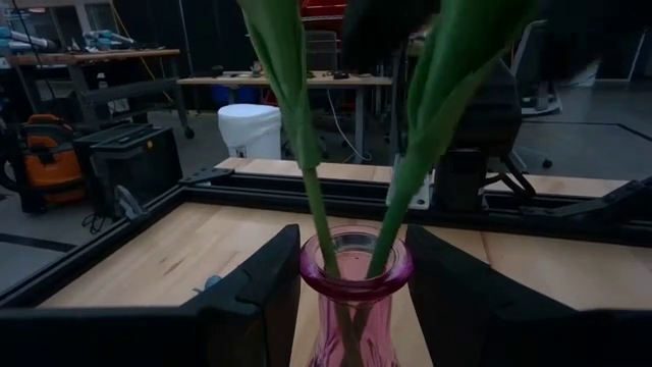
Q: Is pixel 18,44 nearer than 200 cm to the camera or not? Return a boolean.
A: False
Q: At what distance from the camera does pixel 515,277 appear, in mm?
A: Its depth is about 294 mm.
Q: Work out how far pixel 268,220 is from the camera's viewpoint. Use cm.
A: 40.7 cm or so.
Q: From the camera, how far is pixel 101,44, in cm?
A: Around 336.5 cm.
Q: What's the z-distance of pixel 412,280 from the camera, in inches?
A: Pixel 412,280 sits about 3.8 in away.
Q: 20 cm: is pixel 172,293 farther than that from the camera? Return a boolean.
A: True
